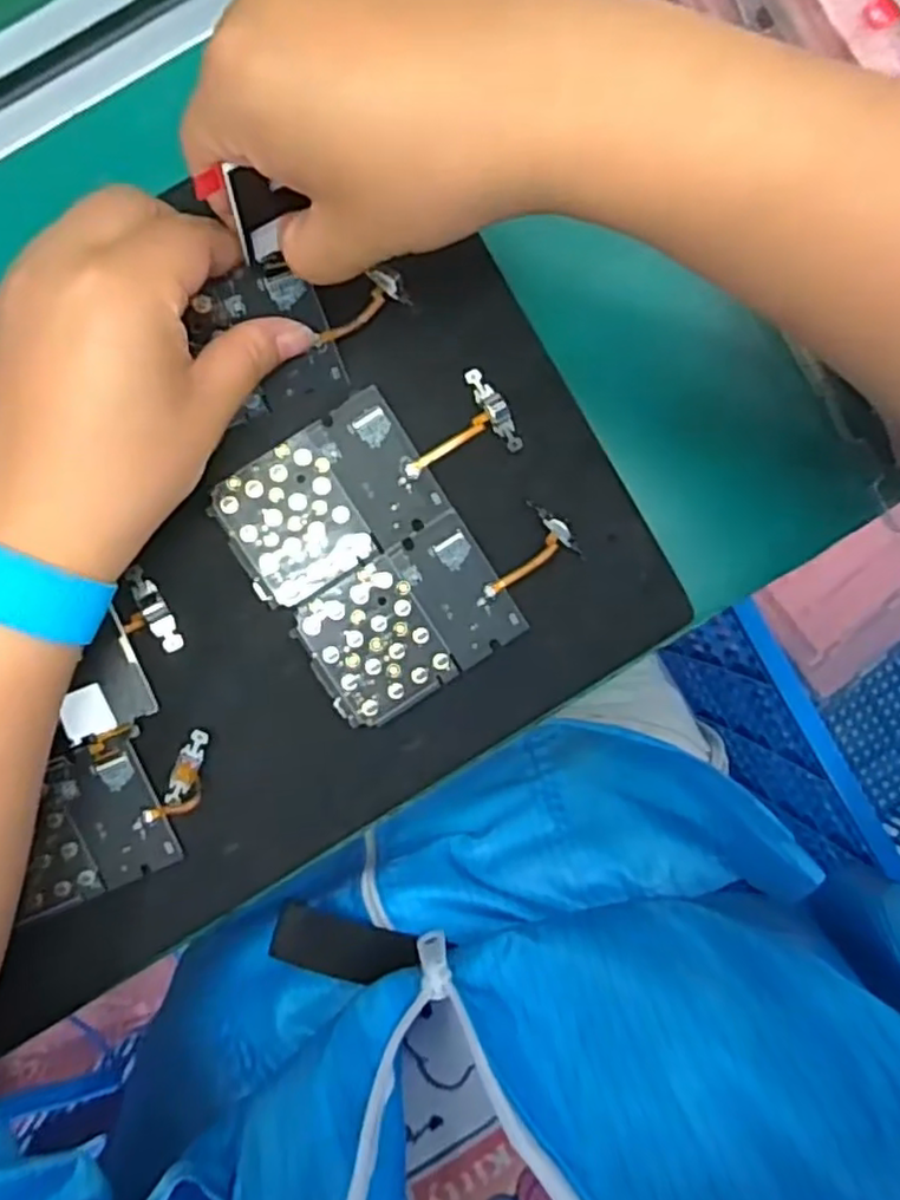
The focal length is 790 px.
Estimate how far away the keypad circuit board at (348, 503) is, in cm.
30.3
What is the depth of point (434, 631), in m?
0.305
